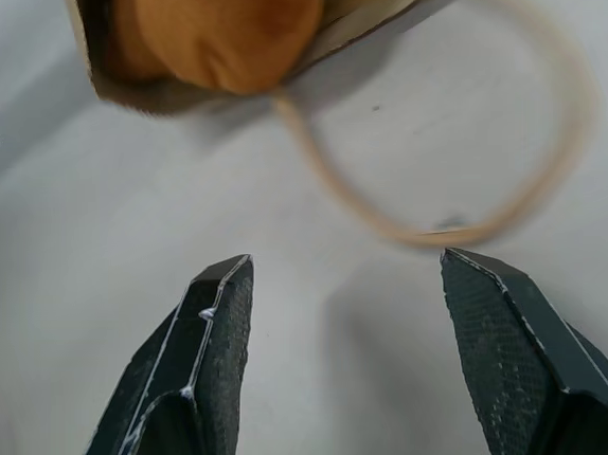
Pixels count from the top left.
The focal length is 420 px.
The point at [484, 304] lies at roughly eight centimetres from the camera.
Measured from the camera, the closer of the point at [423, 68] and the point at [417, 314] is the point at [417, 314].
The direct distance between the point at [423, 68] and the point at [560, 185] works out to six centimetres.
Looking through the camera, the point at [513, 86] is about twelve centimetres away.
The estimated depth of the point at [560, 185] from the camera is ten centimetres.
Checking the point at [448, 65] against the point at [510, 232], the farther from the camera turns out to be the point at [448, 65].
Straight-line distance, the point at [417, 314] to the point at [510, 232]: three centimetres.
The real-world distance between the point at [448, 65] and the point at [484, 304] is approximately nine centimetres.
